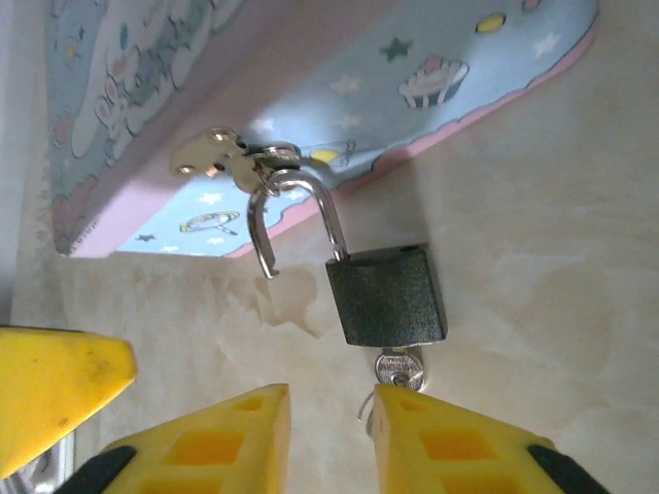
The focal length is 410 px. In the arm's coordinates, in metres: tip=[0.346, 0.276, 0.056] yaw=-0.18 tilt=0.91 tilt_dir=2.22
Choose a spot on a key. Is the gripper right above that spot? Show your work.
Key: at (400, 371)
Spot straight below the gripper: (431, 375)
Offset right in the picture ≈ -0.011 m
Offset up in the picture ≈ 0.000 m
Picture right, in the arm's axes = (cos(yaw), sin(yaw)) = (cos(-0.18), sin(-0.18)) = (0.984, -0.179)
Picture up, in the arm's axes = (-sin(yaw), cos(yaw)) = (0.179, 0.984)
Move = offset right * picture right + offset up * picture up = -0.011 * (0.984, -0.179) + 0.000 * (0.179, 0.984) = (-0.011, 0.002) m
Target = tip + move = (0.346, 0.276) + (-0.011, 0.002) = (0.335, 0.278) m
Length of the move = sqrt((-0.011)^2 + 0.002^2) = 0.011 m
Lined up (within 0.02 m)? 0.011 < 0.02, so yes
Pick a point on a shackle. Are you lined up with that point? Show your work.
Shackle: at (299, 221)
Spot straight below the gripper: (431, 375)
Offset right in the picture ≈ -0.058 m
Offset up in the picture ≈ 0.057 m
Picture right, in the arm's axes = (cos(yaw), sin(yaw)) = (cos(-0.18), sin(-0.18)) = (0.984, -0.179)
Picture up, in the arm's axes = (-sin(yaw), cos(yaw)) = (0.179, 0.984)
Move = offset right * picture right + offset up * picture up = -0.058 * (0.984, -0.179) + 0.057 * (0.179, 0.984) = (-0.047, 0.066) m
Target = tip + move = (0.346, 0.276) + (-0.047, 0.066) = (0.299, 0.342) m
Length of the move = sqrt((-0.047)^2 + 0.066^2) = 0.081 m
Lined up (within 0.02 m)? 0.081 >= 0.02, so no
